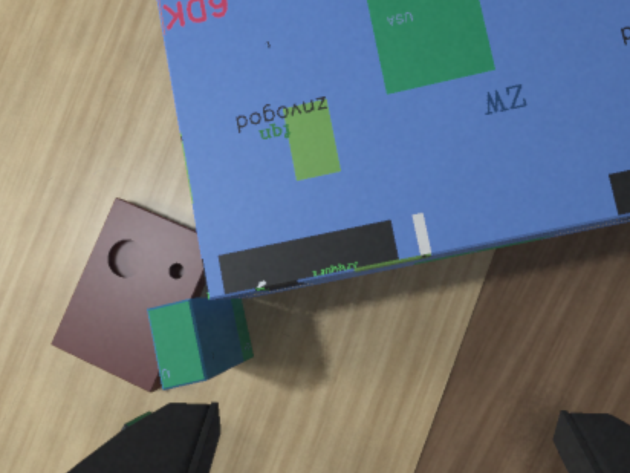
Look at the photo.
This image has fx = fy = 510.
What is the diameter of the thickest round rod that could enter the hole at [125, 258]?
17 millimetres

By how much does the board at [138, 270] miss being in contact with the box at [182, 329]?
5 millimetres

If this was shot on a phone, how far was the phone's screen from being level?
10°

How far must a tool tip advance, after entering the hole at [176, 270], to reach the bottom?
6 millimetres

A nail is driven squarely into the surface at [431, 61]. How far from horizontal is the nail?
90°

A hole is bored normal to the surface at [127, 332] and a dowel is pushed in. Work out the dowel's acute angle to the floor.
90°

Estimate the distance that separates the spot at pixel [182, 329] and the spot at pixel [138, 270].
75 millimetres

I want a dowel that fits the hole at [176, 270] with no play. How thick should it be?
7 millimetres

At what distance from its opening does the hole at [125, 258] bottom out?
4 millimetres

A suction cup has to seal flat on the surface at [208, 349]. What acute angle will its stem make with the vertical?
89°

